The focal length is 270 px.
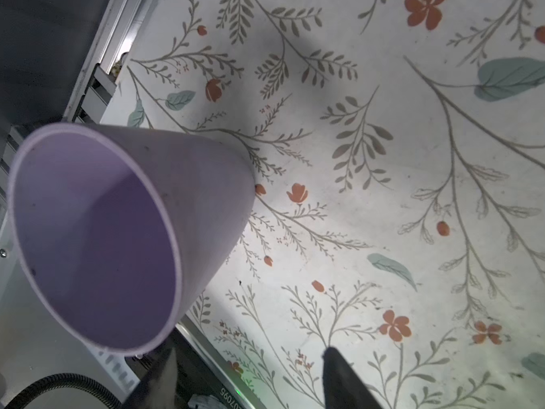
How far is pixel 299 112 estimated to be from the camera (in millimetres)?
162

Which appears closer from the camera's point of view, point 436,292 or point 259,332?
point 436,292

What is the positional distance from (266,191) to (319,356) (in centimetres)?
11.8

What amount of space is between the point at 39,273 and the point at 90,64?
0.200m

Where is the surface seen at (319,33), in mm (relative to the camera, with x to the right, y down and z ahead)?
(24, -86, 149)

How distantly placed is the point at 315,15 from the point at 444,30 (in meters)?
0.061

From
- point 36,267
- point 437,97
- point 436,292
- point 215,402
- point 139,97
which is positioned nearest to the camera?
point 36,267

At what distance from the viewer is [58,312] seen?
10.1cm

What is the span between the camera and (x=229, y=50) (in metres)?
0.163

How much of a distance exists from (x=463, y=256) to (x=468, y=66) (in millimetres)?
90

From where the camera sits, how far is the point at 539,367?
16.0cm

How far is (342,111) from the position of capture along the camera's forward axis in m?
0.156

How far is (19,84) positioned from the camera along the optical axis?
0.213 meters

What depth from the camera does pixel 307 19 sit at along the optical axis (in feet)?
0.489

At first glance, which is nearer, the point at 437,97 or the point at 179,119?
the point at 437,97

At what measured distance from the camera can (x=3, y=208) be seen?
26.6cm

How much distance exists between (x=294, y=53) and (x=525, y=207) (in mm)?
138

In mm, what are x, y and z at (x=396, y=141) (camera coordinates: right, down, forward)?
(65, -32, 152)

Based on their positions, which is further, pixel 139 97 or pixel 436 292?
pixel 139 97

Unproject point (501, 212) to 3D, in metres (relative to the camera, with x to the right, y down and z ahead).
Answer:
(0.114, 0.004, 0.148)

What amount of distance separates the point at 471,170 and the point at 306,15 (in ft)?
0.373

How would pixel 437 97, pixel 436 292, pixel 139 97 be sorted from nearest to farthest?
pixel 437 97 < pixel 436 292 < pixel 139 97

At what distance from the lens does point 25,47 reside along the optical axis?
19.7 cm
